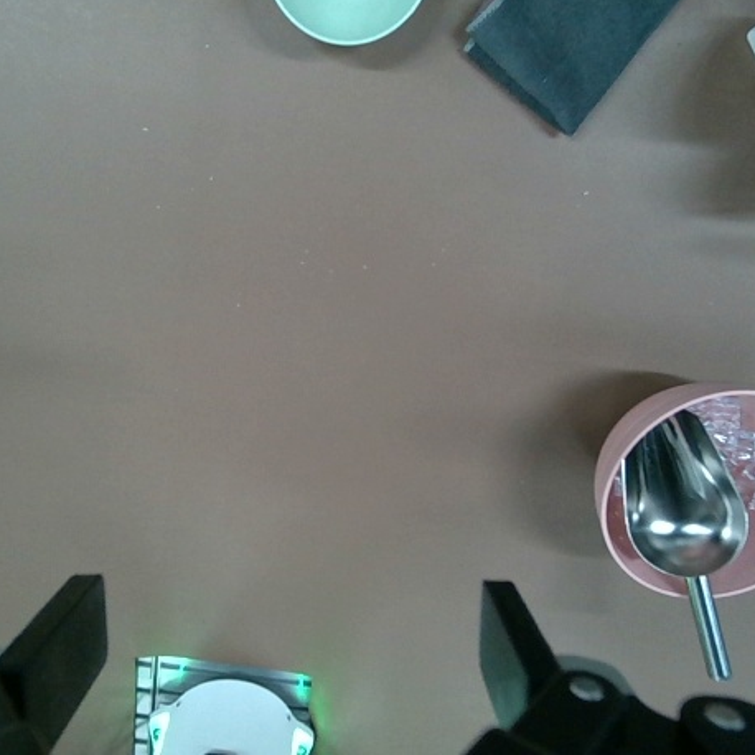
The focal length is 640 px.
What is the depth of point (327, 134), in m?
0.525
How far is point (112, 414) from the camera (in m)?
0.611
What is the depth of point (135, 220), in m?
0.550
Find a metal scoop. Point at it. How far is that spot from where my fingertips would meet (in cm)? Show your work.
Where the fingertips would meet: pixel (298, 594), depth ≈ 16.4 cm
Metal scoop: pixel (686, 511), depth ≈ 54.5 cm
Forward = object depth - fingertip depth = 54.5 - 16.4 = 38.1 cm
Right of the fingertips ≈ 30.9 cm
Down from the fingertips ≈ 6.9 cm
Total distance = √(forward² + right² + down²) = √(38.1² + 30.9² + 6.9²) = 49.5 cm
